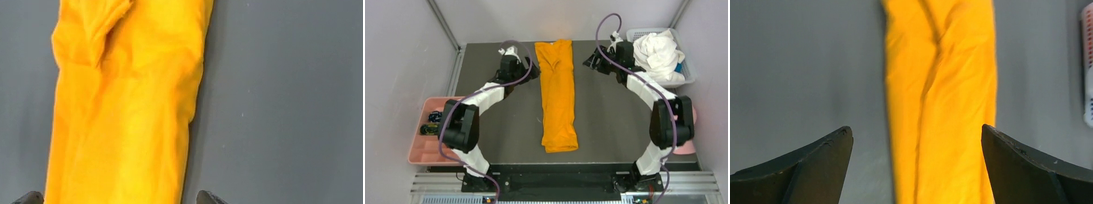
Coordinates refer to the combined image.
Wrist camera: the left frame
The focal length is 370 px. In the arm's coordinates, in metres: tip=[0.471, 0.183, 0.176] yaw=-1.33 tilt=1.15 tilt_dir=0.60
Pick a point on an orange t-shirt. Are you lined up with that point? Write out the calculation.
Orange t-shirt: pixel (120, 137)
Spot straight below the gripper: (247, 202)
Offset right in the image ≈ -0.112 m
Offset up in the image ≈ 0.059 m
Image right, in the arm's axes = (cos(yaw), sin(yaw)) = (cos(-1.33), sin(-1.33)) = (0.238, -0.971)
Image up, in the arm's axes = (-sin(yaw), cos(yaw)) = (0.971, 0.238)
Move = offset right × image right + offset up × image up = -0.112 × (0.238, -0.971) + 0.059 × (0.971, 0.238) = (0.031, 0.123) m
Goal = tip + move = (0.471, 0.183) + (0.031, 0.123) = (0.502, 0.306) m
Distance to move = √(0.031² + 0.123²) = 0.127 m
Lined up (within 0.02 m)? 0.127 ≥ 0.02, so no
